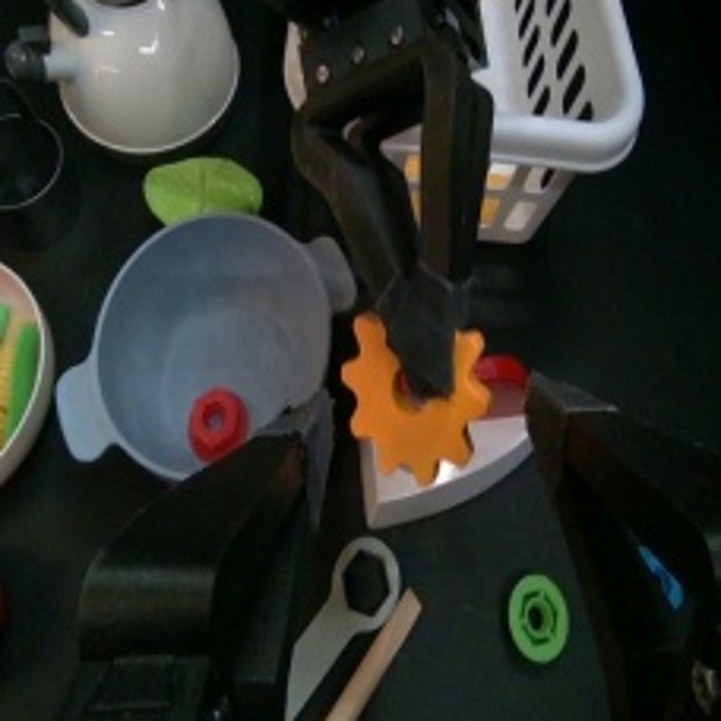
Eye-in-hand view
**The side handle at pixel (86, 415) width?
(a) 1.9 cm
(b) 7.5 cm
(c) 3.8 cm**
a

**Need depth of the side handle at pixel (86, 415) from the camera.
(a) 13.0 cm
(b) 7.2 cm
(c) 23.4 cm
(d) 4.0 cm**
c

